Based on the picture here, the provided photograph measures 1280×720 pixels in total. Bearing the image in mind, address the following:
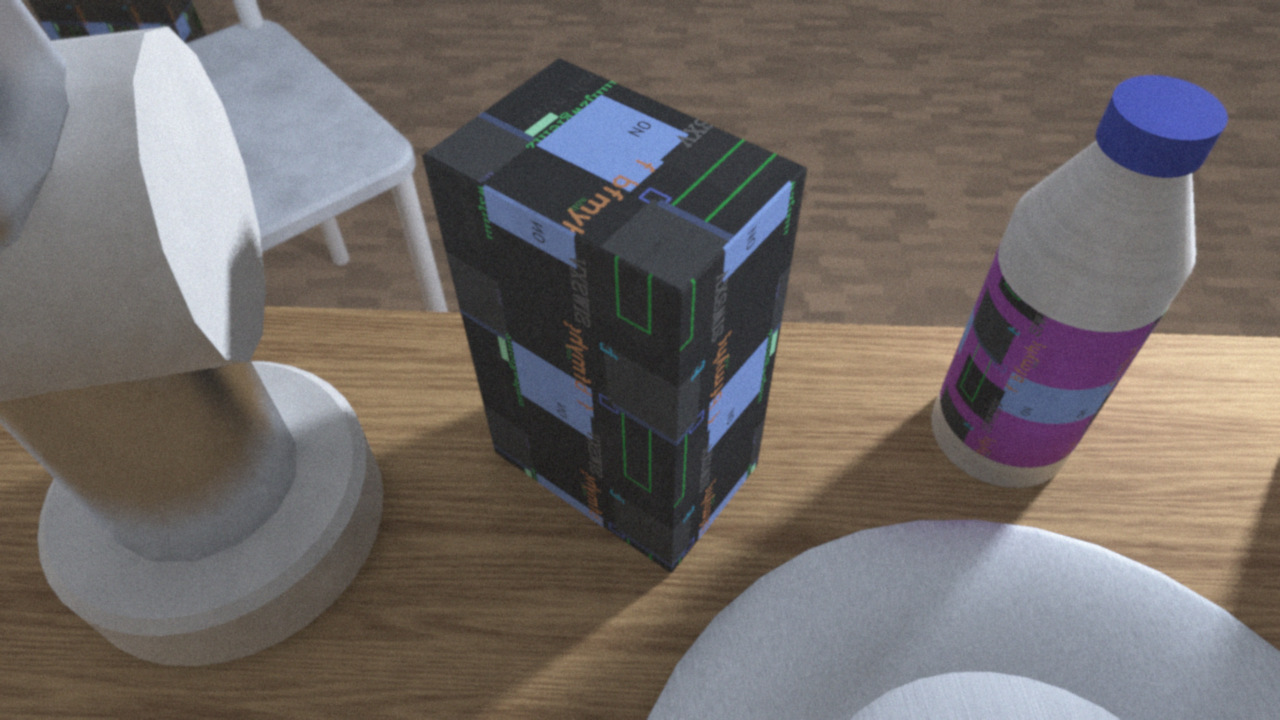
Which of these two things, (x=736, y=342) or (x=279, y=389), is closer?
(x=736, y=342)

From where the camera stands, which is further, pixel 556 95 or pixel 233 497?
pixel 233 497

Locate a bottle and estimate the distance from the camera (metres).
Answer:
(1078, 286), 0.278 metres

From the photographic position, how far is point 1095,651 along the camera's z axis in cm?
31.1

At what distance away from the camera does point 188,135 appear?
0.755 feet

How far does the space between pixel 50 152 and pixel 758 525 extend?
0.258m

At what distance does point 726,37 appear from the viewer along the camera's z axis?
2.054m

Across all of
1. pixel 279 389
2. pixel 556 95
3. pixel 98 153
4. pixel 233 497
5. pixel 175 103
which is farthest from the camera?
pixel 279 389

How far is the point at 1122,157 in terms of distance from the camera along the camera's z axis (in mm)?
257

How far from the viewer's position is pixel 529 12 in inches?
83.80

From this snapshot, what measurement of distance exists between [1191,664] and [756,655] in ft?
0.477

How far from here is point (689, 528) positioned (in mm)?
329

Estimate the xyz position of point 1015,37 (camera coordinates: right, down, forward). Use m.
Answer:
(0.844, -0.725, 2.042)

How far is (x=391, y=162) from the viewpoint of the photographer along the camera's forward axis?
1.072 metres

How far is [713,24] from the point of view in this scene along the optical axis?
2.088 m

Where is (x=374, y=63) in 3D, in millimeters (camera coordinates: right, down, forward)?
(-586, -654, 2004)

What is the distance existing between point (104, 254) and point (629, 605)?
0.209 m

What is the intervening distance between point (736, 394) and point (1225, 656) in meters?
0.187
